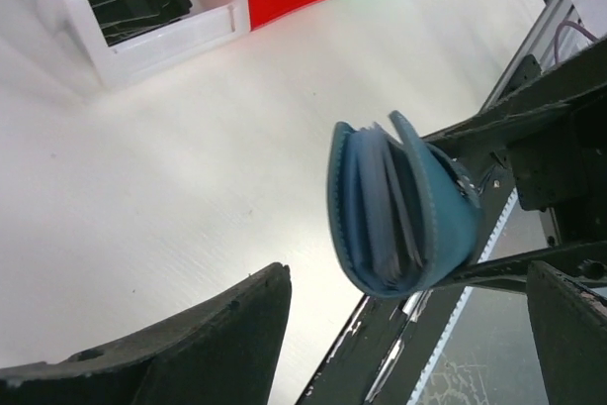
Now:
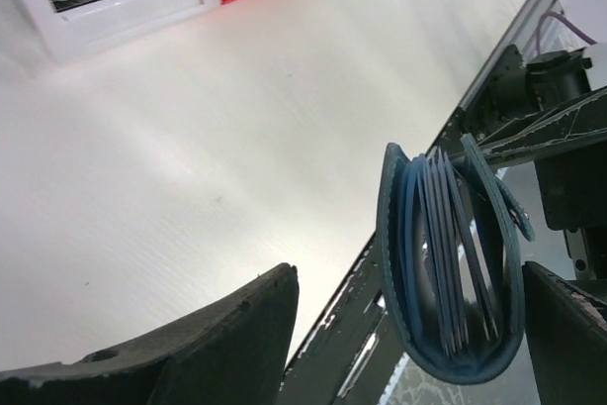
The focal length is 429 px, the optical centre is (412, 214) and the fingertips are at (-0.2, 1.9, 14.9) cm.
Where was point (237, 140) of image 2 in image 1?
[267, 155]
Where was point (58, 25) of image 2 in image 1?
[110, 57]
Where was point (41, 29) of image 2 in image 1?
[94, 61]
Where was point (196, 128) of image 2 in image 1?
[228, 145]
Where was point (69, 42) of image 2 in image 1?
[118, 72]
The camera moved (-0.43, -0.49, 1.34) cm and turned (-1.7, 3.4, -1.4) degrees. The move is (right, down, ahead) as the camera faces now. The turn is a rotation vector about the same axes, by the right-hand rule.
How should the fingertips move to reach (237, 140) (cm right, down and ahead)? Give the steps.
Same point in image 1: (267, 155)
Lens distortion: small
Corrected for the turn = (267, 155) rotated by (1.7, -3.4, 1.4) degrees = (239, 137)
Parallax in y = 137 - 140 = -3 px, too small to triangulate
Estimated depth ~ 36.0 cm
Right of the camera = (x - centre x) * depth / focal length = (237 - 412) * 36.0 / 429 = -14.7 cm
Down from the camera = (y - centre y) * depth / focal length = (140 - 214) * 36.0 / 429 = -6.2 cm
Offset = (right, down, depth) - fingertips = (-14.7, -6.2, 36.0) - (-0.2, 1.9, 14.9) = (-14.5, -8.1, 21.1) cm
Between the fingers? no
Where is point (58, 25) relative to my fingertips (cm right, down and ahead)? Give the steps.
Same point in image 1: (110, 57)
Lens distortion: small, but the parallax is too slight for a reliable depth
Estimated depth ~ 24.5 cm
Right of the camera ~ -20.4 cm
Down from the camera ~ -10.9 cm
Offset = (right, down, depth) - fingertips = (-20.4, -10.9, 24.5) - (-0.2, 1.9, 14.9) = (-20.2, -12.8, 9.6) cm
Between the fingers? no
